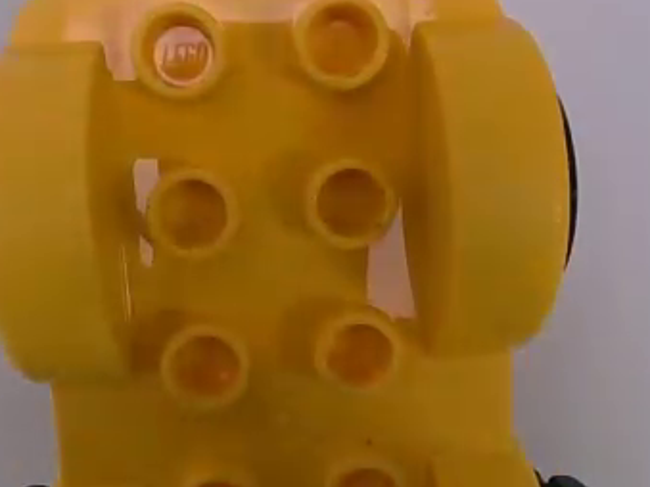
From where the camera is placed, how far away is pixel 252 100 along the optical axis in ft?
0.246

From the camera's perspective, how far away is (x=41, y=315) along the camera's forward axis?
0.067m

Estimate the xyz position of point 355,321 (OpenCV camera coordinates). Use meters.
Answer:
(0.003, 0.008, 0.075)

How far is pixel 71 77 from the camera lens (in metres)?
0.068

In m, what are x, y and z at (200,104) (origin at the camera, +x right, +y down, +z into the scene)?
(-0.013, -0.014, 0.075)

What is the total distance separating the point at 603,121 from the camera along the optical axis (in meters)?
0.110

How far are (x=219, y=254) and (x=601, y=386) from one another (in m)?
0.071

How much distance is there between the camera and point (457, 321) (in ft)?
0.237

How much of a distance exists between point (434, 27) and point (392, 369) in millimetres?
34

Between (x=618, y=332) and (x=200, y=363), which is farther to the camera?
(x=618, y=332)

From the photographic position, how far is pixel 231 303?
0.077 meters

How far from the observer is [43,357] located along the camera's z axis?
70 mm

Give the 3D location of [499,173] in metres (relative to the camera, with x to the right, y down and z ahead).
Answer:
(0.016, -0.006, 0.068)

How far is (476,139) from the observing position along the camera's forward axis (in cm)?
6.9

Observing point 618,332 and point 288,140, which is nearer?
point 288,140

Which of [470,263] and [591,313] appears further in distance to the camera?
[591,313]

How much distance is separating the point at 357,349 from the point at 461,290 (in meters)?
0.013

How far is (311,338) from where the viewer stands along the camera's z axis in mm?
77

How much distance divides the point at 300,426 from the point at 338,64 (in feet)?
0.123

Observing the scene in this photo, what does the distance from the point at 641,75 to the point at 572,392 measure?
0.048 m
